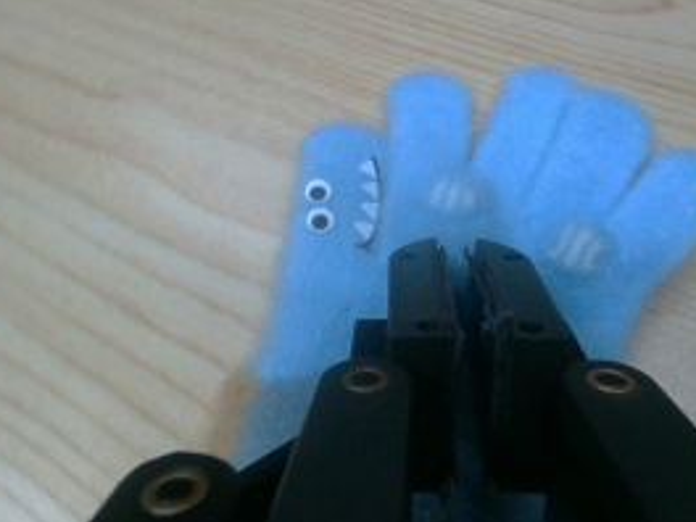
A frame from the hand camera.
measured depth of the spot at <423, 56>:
5.9 inches
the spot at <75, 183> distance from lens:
5.5 inches
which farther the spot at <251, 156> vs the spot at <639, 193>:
the spot at <251, 156>
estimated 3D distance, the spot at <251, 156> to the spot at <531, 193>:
2.6 inches
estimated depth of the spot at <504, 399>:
2.9 inches
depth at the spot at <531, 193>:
4.1 inches
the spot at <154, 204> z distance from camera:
5.3 inches
